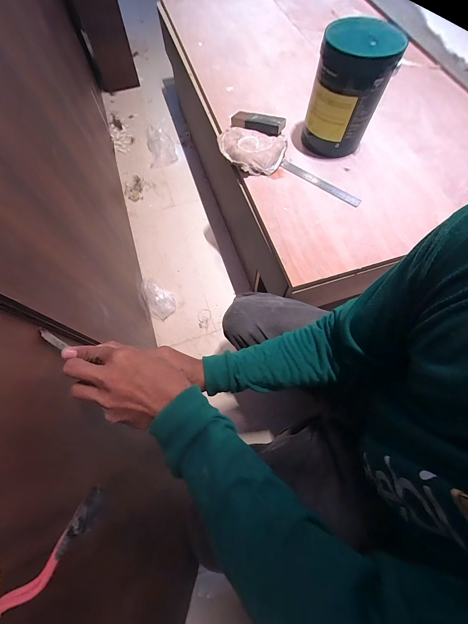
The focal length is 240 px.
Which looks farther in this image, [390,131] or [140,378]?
[390,131]

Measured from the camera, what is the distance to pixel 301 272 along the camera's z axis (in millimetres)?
517

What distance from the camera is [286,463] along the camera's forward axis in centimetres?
42.6

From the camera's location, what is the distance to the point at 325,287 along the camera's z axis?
1.792ft

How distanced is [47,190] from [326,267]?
21.61 inches

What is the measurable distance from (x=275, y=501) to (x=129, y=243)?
35.66 inches

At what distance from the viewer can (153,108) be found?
4.224ft

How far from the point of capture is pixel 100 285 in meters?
0.496

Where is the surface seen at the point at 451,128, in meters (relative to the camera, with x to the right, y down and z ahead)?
(0.592, -0.501, 0.649)

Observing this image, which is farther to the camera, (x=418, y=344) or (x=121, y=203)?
(x=121, y=203)

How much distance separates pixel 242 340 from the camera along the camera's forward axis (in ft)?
1.661

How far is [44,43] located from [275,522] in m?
1.174

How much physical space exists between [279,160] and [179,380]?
0.626 m

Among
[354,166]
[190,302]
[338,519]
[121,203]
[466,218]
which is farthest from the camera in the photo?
[121,203]

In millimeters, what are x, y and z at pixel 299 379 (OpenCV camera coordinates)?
(104, 107, 380)

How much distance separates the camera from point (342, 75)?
0.471 m

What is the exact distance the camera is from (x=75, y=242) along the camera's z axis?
45.1 cm

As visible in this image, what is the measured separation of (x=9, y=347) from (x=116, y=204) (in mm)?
863

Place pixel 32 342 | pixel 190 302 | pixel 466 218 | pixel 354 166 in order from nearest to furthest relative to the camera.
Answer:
1. pixel 466 218
2. pixel 32 342
3. pixel 354 166
4. pixel 190 302

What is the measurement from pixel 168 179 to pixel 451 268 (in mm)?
1194

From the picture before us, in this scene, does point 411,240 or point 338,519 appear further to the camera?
point 411,240

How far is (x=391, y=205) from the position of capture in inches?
22.62

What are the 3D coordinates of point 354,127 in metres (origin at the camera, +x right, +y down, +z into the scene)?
(0.291, -0.446, 0.576)
